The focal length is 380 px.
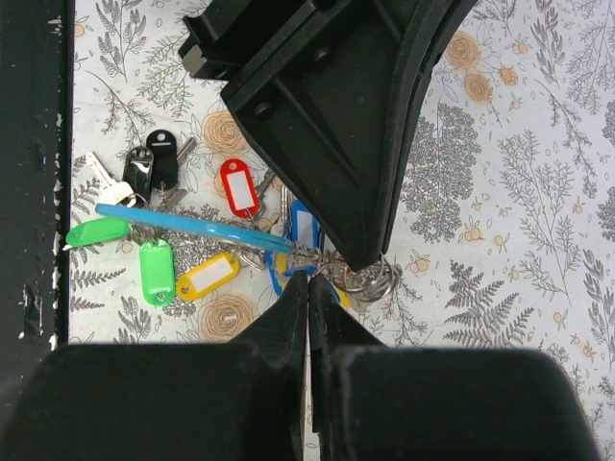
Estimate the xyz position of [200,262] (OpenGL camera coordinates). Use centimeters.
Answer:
(-8.2, -2.1, -28.0)

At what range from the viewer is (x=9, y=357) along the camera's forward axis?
0.806 feet

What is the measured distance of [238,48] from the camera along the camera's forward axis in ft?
0.41

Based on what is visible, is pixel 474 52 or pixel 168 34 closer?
pixel 168 34

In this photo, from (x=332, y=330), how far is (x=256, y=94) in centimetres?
8.5

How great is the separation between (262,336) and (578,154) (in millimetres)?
407

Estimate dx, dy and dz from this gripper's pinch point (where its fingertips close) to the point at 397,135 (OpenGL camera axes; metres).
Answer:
(0.030, 0.052, 0.022)

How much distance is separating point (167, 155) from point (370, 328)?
206 millimetres

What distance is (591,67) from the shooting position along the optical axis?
1.265 feet

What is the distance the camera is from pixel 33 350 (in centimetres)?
24.9

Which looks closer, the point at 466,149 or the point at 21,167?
the point at 21,167

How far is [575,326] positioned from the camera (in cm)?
33.7

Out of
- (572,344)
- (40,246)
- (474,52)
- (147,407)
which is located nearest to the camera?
(147,407)

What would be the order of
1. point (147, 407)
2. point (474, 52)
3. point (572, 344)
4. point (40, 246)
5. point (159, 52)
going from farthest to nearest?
point (474, 52) > point (572, 344) > point (159, 52) > point (40, 246) > point (147, 407)

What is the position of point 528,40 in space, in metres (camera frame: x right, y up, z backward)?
(0.219, 0.195, -0.374)

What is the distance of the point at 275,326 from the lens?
9.1cm

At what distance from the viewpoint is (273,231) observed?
0.29 meters

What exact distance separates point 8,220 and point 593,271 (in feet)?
1.59

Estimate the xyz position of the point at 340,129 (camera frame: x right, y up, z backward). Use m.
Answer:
(0.011, 0.037, -0.133)

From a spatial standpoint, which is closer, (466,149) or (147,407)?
(147,407)

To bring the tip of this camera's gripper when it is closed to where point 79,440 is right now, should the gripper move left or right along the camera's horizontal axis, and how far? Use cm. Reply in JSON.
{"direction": "left", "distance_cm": 1.8}

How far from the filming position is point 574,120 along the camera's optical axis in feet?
1.22

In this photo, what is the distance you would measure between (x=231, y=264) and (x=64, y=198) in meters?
0.13

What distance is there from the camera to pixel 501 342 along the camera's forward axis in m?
0.32

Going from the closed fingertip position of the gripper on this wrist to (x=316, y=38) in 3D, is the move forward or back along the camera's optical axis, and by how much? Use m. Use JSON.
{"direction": "back", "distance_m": 0.034}

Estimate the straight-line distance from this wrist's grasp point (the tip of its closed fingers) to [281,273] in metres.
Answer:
0.13

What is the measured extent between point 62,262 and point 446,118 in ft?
1.09
